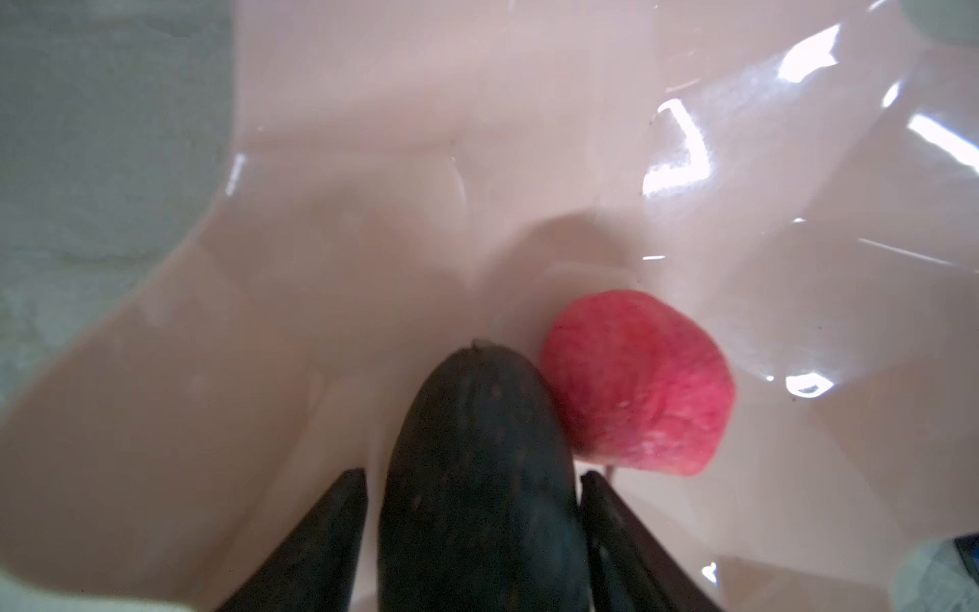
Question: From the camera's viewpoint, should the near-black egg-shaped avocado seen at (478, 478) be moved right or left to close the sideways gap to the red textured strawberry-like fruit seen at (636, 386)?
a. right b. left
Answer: a

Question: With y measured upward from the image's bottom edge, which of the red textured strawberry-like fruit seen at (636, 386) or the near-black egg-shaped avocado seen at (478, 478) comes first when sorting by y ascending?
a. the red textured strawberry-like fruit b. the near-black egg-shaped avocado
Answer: b

